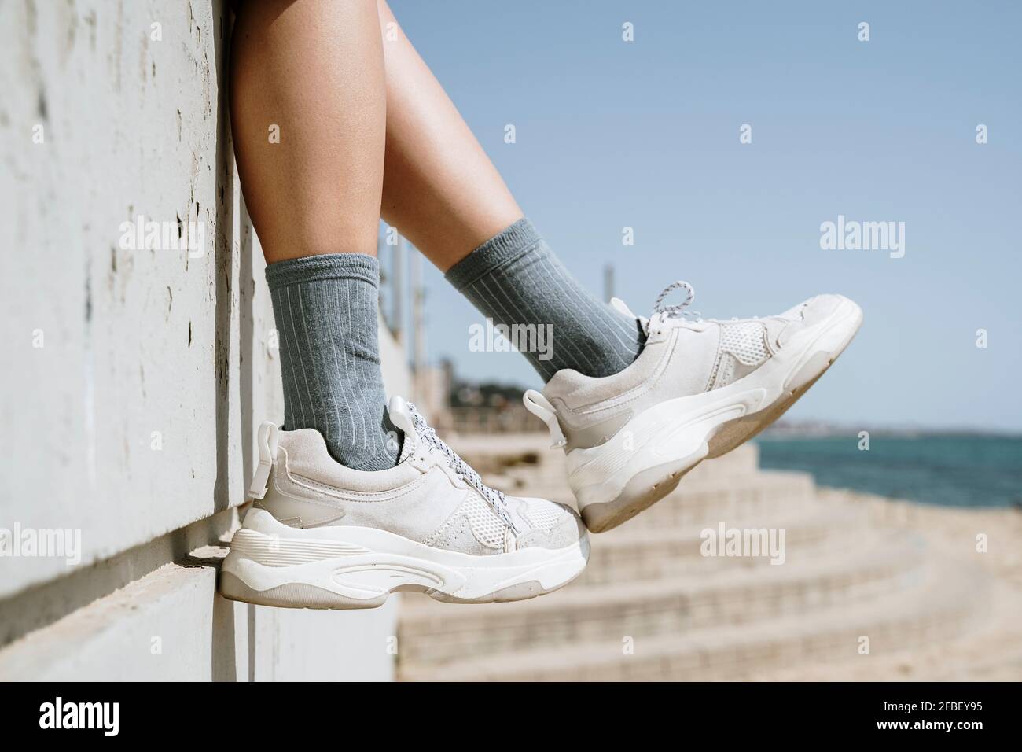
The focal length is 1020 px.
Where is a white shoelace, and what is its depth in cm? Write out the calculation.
Pixel: (460, 466)
Endpoints: (408, 403), (517, 531)
Size in pixels = sqrt((517 - 408)^2 + (531 - 403)^2) = 168 px
True size: about 13.7 cm
Distance from the camera = focal length * true size / size in pixels = 1020 * 13.7 / 168 = 83.2 cm
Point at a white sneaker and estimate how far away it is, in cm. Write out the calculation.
Pixel: (391, 529)
Endpoints: (244, 520), (588, 541)
Size in pixels = sqrt((588 - 244)^2 + (541 - 520)^2) = 345 px
True size: about 25.6 cm
Distance from the camera = focal length * true size / size in pixels = 1020 * 25.6 / 345 = 75.7 cm
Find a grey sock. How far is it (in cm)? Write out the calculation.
Pixel: (333, 354)
Endpoints: (310, 256), (358, 469)
Size in pixels = sqrt((358 - 310)^2 + (469 - 256)^2) = 218 px
True size: about 15.9 cm
Distance from the camera = focal length * true size / size in pixels = 1020 * 15.9 / 218 = 74.4 cm
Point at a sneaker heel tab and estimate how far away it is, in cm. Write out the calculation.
Pixel: (264, 458)
Endpoints: (256, 497), (271, 422)
Size in pixels = sqrt((271 - 256)^2 + (497 - 422)^2) = 76 px
True size: about 5.6 cm
Distance from the camera = focal length * true size / size in pixels = 1020 * 5.6 / 76 = 75.2 cm
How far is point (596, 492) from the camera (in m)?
0.876
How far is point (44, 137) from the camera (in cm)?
48.9
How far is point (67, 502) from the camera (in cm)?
50.5
